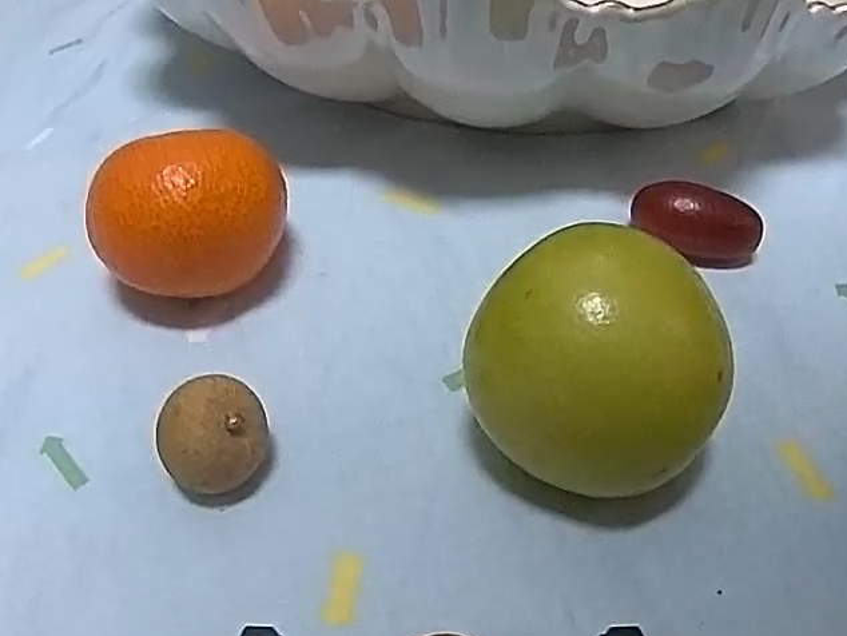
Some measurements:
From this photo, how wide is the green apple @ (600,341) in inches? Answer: 1.8
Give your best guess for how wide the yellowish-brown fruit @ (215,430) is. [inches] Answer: 0.8
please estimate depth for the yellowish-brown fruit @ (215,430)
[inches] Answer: 5.7
